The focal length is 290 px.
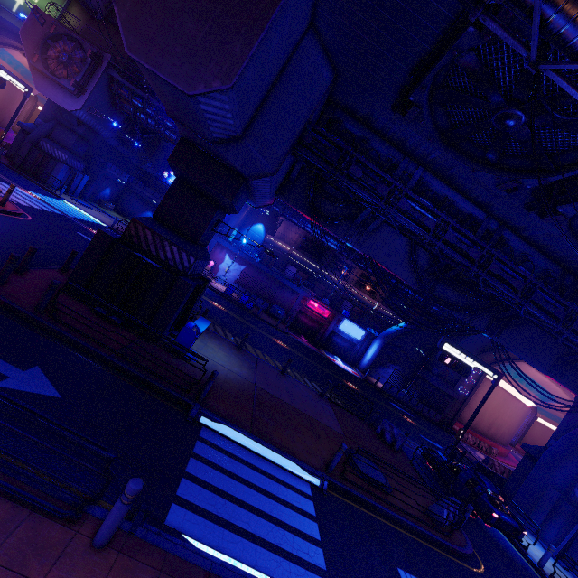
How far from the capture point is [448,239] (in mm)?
12453

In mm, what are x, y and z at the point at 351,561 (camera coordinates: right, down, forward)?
(1545, 6702, 7113)

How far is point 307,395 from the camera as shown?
16.0m

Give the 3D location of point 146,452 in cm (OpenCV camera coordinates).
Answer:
(-323, 372, 656)

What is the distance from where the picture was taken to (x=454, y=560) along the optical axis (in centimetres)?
975

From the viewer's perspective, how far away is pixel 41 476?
4.89 m

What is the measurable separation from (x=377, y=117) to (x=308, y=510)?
14.4 metres

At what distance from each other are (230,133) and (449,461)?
62.6 feet

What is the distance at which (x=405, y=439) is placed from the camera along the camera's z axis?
52.5 feet

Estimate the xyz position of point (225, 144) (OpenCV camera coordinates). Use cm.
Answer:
(-222, -505, 1007)

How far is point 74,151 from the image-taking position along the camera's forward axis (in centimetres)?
2959

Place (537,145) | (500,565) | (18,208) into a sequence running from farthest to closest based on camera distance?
(18,208) → (500,565) → (537,145)

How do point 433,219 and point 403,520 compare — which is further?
point 433,219

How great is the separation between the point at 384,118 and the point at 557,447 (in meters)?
21.4

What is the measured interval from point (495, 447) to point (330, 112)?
145 ft

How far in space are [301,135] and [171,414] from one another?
11.0m

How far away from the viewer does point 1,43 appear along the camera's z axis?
33.7 m

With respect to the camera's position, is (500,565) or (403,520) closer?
(403,520)

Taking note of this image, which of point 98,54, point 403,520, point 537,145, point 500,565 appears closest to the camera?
point 537,145

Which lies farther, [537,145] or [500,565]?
[500,565]

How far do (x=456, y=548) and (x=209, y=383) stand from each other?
34.2 ft

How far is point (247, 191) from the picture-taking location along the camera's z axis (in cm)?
1347

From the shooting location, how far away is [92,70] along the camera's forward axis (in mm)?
25578
